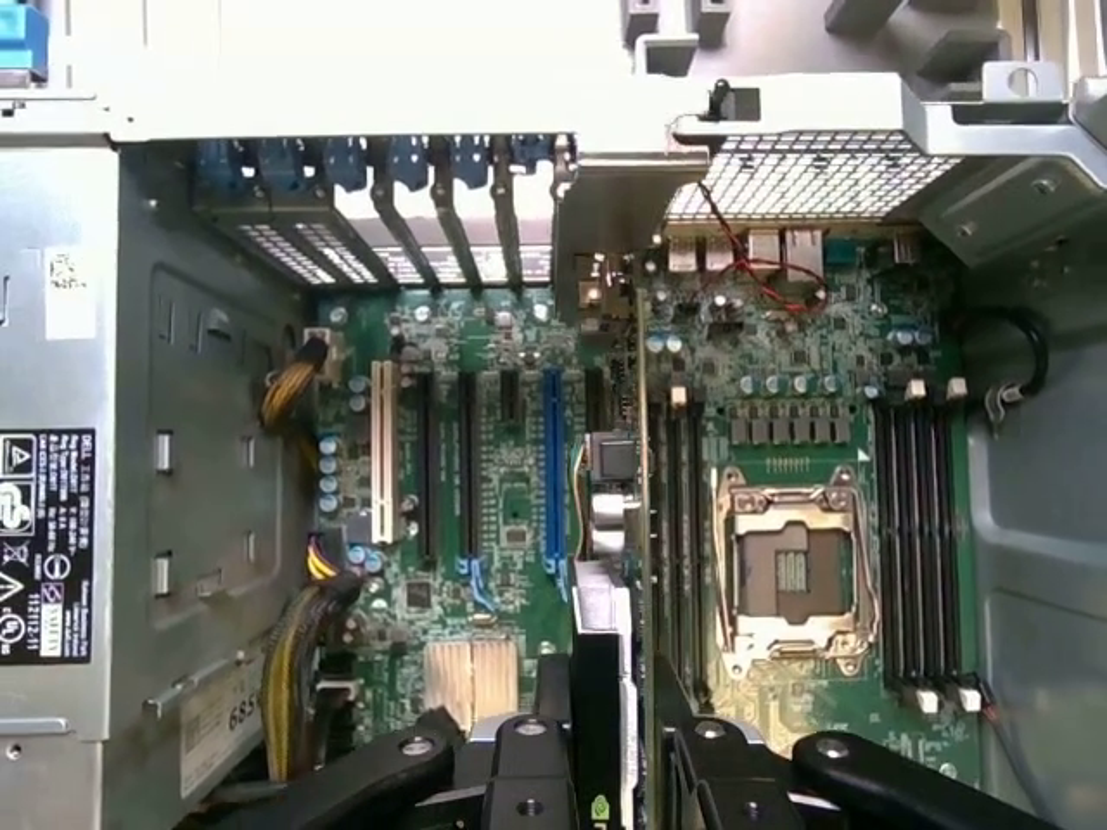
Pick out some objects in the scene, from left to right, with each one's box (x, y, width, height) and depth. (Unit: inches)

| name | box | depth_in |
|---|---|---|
| metal computer case | [0, 142, 299, 686] | 7.6 |
| black yellow cable bundle | [259, 337, 70, 135] | 10.6 |
| black yellow cable bundle | [261, 572, 101, 210] | 9.7 |
| black cable | [310, 688, 43, 80] | 12.4 |
| green motherboard | [315, 239, 666, 544] | 13.0 |
| thin red wire | [699, 183, 130, 132] | 12.6 |
| black cable | [951, 306, 99, 92] | 11.5 |
| black cable | [986, 706, 71, 119] | 12.3 |

